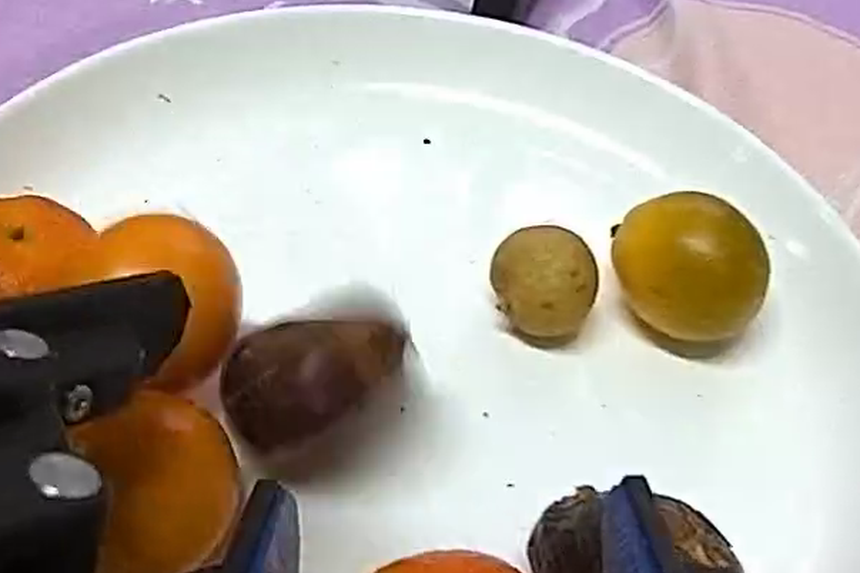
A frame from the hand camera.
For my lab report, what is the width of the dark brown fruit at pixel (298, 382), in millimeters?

23 millimeters.

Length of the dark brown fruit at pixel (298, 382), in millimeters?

40 millimeters.

